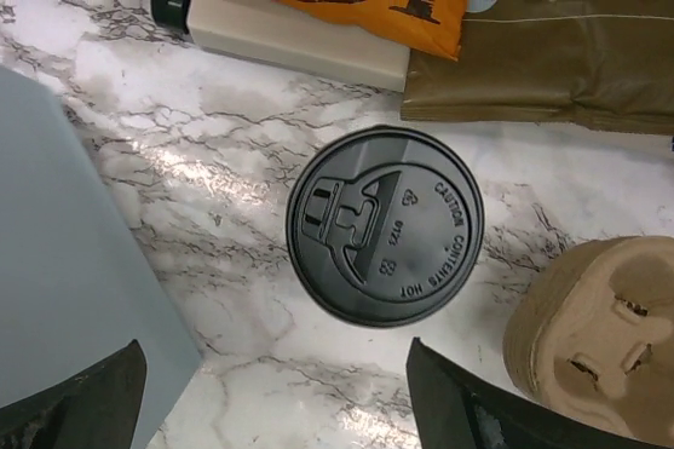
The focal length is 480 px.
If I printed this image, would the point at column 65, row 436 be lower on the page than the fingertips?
Yes.

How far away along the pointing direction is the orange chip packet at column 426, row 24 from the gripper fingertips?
Approx. 19.5 cm.

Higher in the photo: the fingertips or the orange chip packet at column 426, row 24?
The orange chip packet at column 426, row 24.

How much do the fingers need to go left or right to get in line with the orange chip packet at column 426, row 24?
Right: 8.0 cm.

